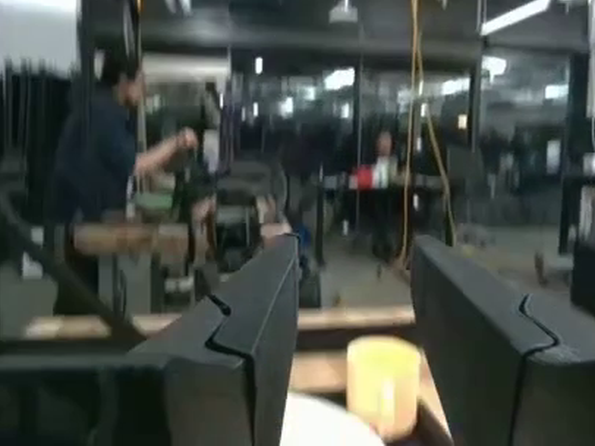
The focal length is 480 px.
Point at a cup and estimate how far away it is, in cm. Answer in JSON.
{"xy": [383, 358], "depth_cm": 56.5}
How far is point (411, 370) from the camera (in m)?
0.558
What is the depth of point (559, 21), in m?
4.343
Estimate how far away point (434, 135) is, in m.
4.307
